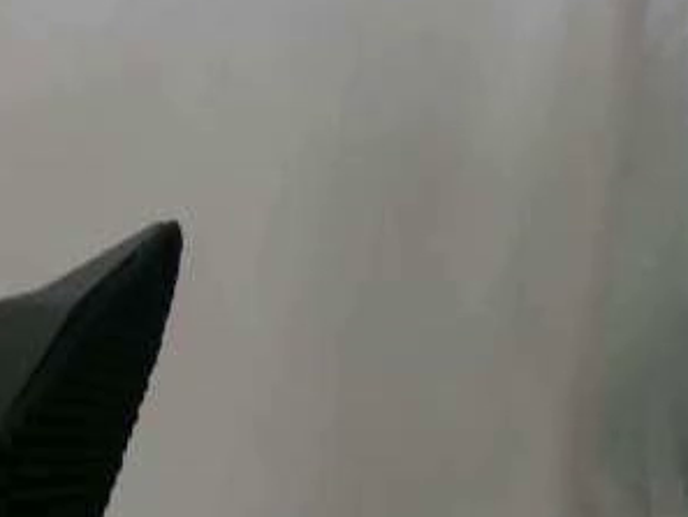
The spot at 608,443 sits 0.41 m from the camera.
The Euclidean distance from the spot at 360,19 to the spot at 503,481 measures 0.26 m.
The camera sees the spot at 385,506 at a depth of 0.56 m.
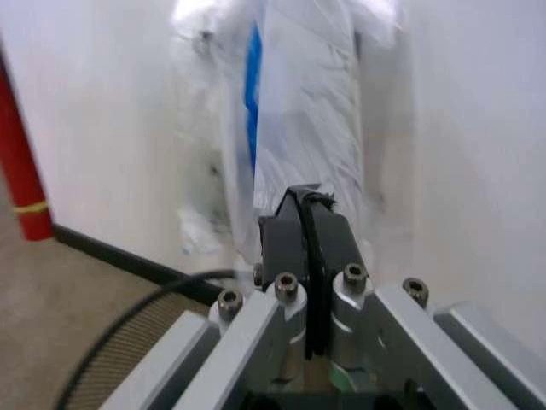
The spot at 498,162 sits 0.37 m from the camera.
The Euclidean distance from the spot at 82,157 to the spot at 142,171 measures 0.22 m.
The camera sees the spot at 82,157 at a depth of 0.72 m.
